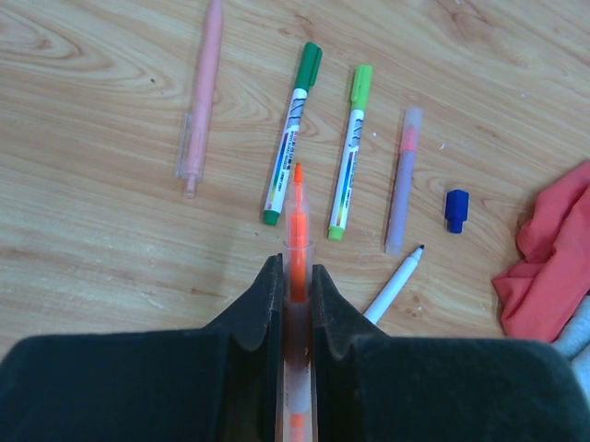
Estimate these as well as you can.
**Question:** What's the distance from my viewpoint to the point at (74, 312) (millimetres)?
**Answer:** Its depth is about 188 millimetres.

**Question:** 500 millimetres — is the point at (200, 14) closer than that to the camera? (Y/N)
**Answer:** Y

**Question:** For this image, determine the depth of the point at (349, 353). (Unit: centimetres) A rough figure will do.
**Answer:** It's about 4 centimetres away.

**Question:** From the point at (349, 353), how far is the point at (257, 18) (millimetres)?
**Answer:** That's roughly 281 millimetres.

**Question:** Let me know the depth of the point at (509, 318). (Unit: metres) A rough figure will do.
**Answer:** Roughly 0.27 metres.

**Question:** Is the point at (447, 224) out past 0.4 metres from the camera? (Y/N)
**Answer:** N

